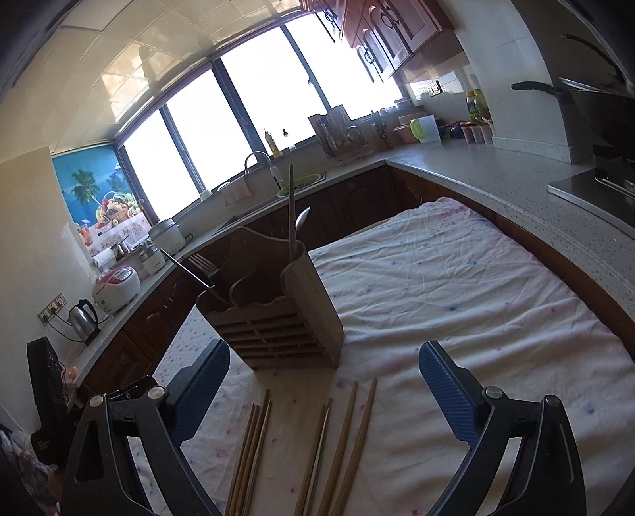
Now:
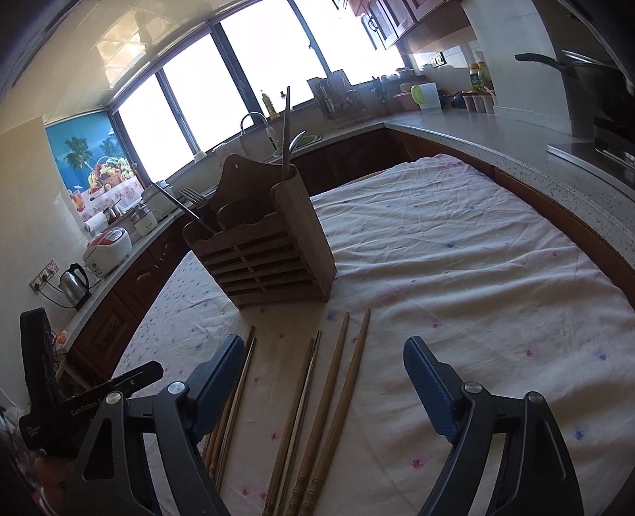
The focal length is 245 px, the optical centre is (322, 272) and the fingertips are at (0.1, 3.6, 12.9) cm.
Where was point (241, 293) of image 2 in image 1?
[255, 358]
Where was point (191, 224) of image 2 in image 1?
[204, 294]
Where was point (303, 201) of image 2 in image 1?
[311, 279]
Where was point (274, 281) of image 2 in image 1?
[286, 351]
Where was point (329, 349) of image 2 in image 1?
[340, 416]
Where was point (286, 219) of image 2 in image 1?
[296, 303]
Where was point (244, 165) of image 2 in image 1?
[252, 239]
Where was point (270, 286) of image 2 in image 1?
[283, 355]
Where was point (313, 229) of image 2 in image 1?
[321, 305]
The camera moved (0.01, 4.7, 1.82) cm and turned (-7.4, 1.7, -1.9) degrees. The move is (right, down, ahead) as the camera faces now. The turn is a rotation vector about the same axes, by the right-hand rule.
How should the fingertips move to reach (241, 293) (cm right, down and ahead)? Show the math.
Match in image 1: (255, 358)
Lens distortion: too large to triangulate
Estimated depth ≈ 31.0 cm
Right of the camera ≈ -10.8 cm
Down from the camera ≈ 2.8 cm
Offset = (right, down, depth) - fingertips = (-10.8, 2.8, 31.0) - (0.1, 3.6, 12.9) = (-10.9, -0.8, 18.1) cm
Between the fingers? no
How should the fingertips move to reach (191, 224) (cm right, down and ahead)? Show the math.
Match in image 1: (204, 294)
Lens distortion: too large to triangulate
Estimated depth ≈ 27.2 cm
Right of the camera ≈ -16.5 cm
Down from the camera ≈ -6.1 cm
Offset = (right, down, depth) - fingertips = (-16.5, -6.1, 27.2) - (0.1, 3.6, 12.9) = (-16.6, -9.7, 14.3) cm
Between the fingers? no
